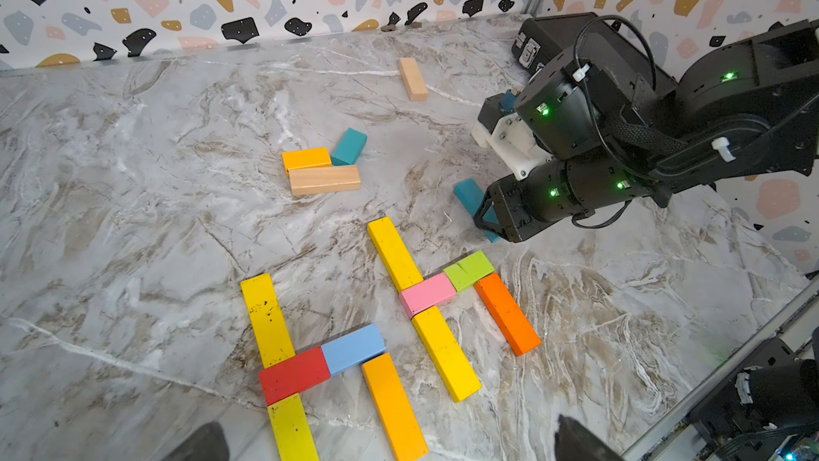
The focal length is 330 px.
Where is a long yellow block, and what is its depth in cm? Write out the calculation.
Position in the image: (393, 253)
Opposite edges: (375, 220), (411, 286)
Size in the image = √((411 − 375)² + (286 − 220)²) = 75 px
True size ≈ 8.7 cm
Distance from the camera = focal length × true size / size in the image = 330 × 8.7 / 75 = 38.3 cm
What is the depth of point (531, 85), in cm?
27.2
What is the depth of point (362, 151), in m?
0.476
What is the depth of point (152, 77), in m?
0.473
